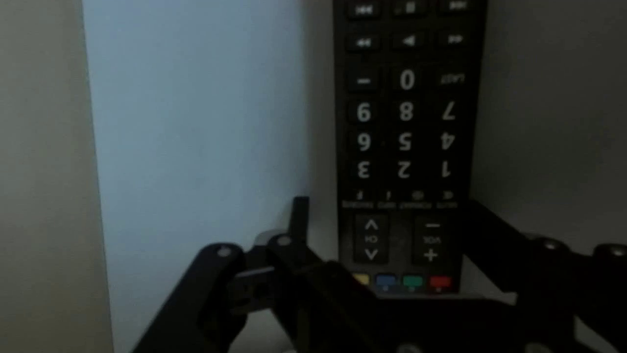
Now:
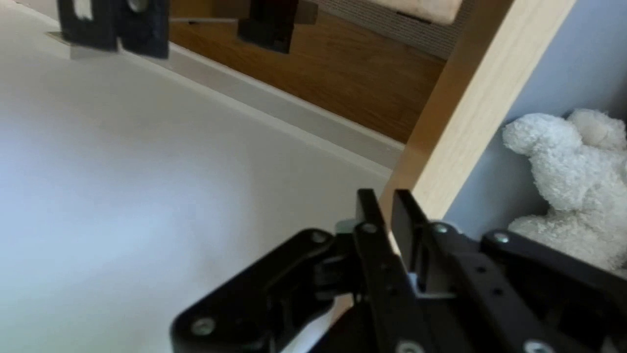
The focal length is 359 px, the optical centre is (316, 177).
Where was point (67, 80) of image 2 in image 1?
out of view
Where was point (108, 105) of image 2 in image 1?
out of view
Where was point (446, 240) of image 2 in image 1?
on the gripper
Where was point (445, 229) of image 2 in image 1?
on the gripper
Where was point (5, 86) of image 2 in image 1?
out of view
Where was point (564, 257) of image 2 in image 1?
on the gripper
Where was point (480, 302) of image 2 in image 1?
on the gripper
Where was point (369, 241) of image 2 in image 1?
on the gripper
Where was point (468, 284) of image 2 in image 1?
on the gripper
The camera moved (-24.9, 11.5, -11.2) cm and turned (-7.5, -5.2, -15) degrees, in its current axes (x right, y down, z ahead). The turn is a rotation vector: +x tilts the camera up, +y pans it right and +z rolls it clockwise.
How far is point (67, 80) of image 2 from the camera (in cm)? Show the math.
In image 1: out of view, so can't triangulate
Depth by eye ≈ 67.8 cm
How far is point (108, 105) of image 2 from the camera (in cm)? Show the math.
In image 1: out of view, so can't triangulate
Depth by eye ≈ 64.8 cm
